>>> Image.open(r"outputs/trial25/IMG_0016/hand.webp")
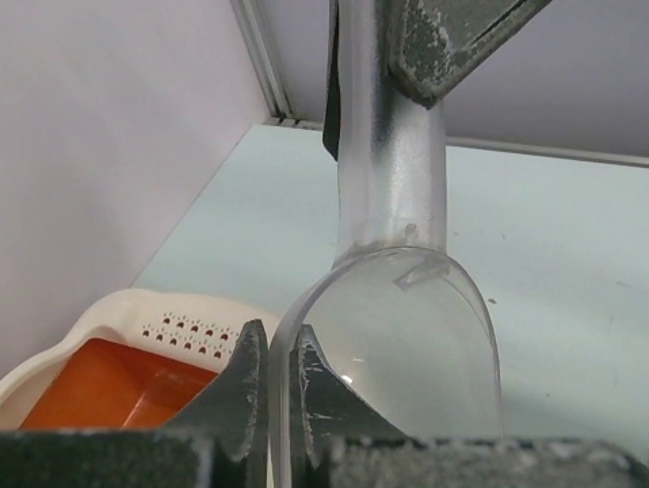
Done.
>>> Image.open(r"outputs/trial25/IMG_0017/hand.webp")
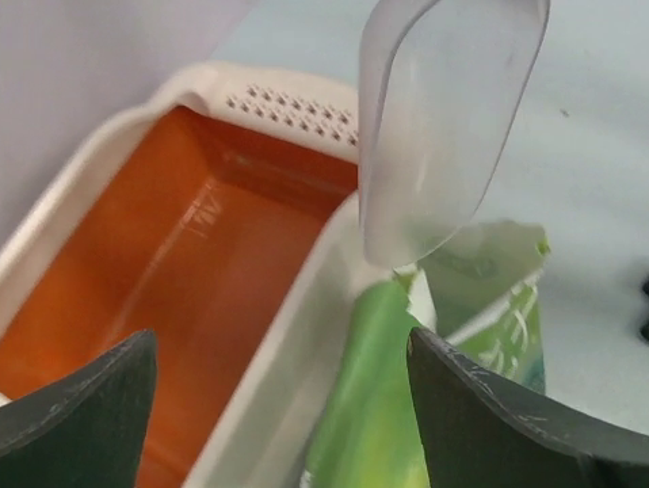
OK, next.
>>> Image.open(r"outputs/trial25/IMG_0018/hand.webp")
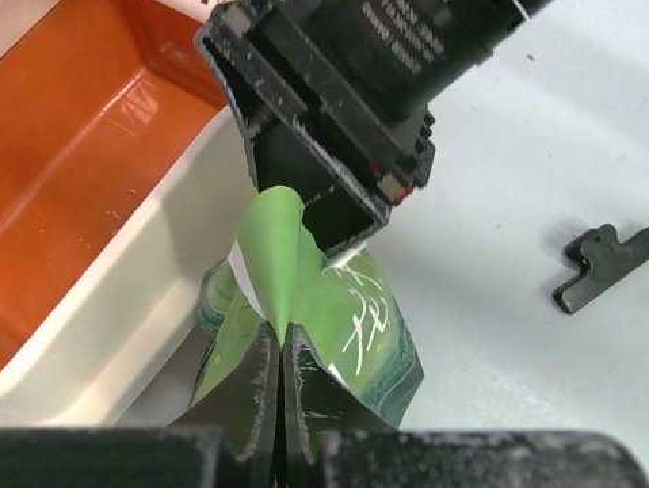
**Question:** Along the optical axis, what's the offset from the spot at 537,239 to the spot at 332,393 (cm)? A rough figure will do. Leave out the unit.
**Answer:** -35

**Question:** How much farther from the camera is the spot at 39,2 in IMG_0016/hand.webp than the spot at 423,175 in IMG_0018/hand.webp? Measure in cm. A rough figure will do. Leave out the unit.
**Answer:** 28

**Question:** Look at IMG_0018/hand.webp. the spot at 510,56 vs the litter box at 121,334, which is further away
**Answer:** spot at 510,56

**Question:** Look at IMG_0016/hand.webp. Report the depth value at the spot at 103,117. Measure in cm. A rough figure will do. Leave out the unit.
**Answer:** 58

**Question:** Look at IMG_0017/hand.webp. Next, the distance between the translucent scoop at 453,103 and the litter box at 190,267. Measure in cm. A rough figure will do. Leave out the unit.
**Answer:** 41

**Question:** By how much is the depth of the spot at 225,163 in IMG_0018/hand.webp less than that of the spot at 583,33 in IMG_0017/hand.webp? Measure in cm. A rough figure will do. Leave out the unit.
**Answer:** 28

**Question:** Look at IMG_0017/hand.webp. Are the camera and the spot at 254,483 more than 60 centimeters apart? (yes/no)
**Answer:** no

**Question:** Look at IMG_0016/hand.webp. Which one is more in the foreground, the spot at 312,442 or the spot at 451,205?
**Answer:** spot at 312,442

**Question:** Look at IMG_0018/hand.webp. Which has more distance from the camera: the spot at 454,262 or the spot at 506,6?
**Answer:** spot at 454,262

